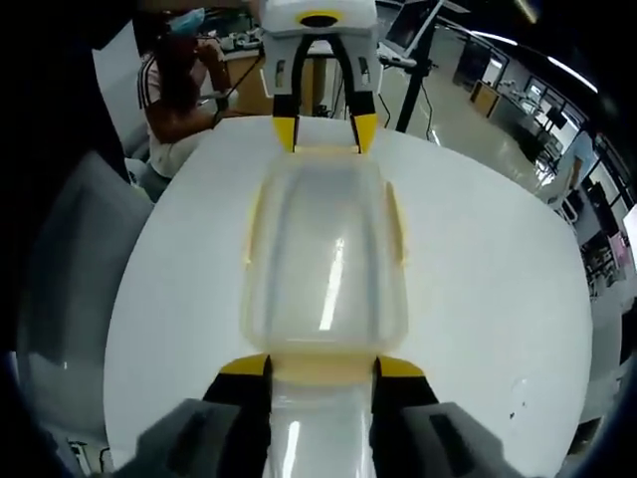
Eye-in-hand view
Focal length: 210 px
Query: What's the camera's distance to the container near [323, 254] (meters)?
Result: 0.186 m
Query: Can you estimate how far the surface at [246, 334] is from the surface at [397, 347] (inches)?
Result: 6.0 in
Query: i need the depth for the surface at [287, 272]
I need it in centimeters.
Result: 18.2 cm
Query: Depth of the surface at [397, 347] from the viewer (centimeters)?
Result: 18.9 cm
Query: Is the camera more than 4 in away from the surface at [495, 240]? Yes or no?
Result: yes
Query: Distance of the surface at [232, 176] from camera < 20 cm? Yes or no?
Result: no
